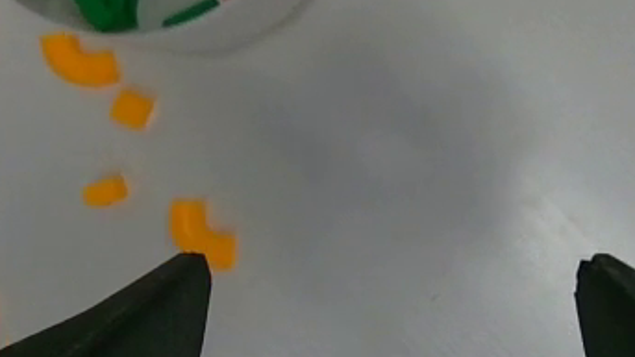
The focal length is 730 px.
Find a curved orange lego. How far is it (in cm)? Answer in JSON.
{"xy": [84, 69], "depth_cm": 36.4}
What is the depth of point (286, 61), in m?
0.363
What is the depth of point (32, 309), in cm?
37.7
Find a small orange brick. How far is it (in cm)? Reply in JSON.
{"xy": [134, 110], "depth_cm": 36.3}
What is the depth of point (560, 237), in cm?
35.9
